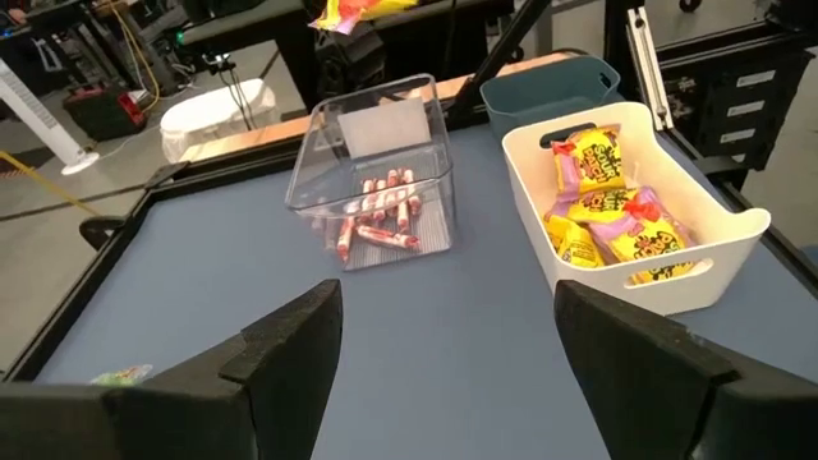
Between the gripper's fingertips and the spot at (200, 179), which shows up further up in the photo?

the spot at (200, 179)

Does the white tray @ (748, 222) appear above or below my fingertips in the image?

above

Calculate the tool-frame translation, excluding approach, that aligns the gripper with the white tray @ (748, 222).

21.3 cm to the right; 3.1 cm down

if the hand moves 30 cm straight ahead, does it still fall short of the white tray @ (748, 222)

no

